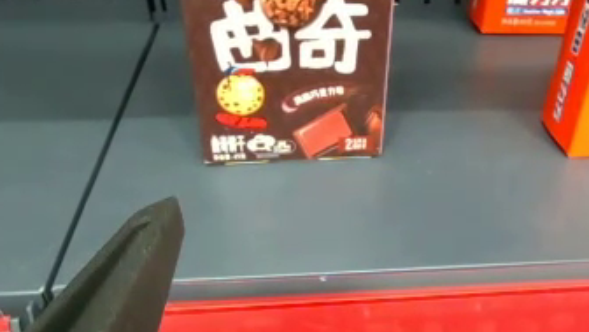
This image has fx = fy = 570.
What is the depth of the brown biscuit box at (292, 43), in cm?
26.8
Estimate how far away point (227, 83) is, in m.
0.275
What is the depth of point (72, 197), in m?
0.269
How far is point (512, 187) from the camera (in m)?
0.290
